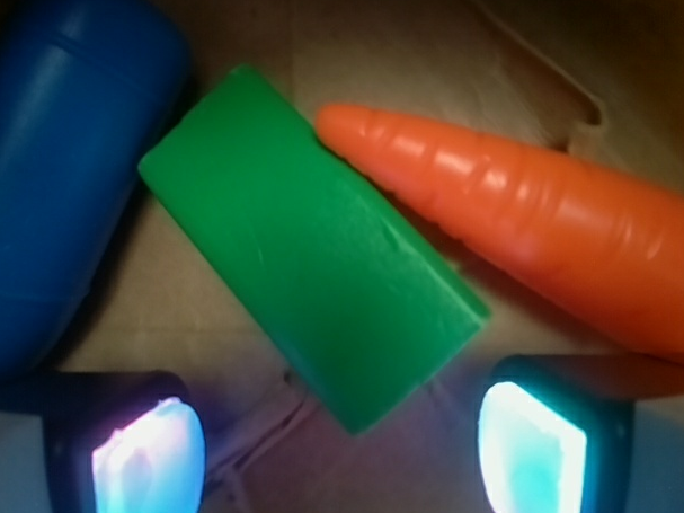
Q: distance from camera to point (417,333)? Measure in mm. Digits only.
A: 71
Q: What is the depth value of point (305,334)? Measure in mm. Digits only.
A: 72
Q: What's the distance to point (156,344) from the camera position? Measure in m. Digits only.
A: 0.08
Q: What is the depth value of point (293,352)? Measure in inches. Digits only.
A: 3
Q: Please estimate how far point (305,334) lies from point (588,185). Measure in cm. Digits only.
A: 6
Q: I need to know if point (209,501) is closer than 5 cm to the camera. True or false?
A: false
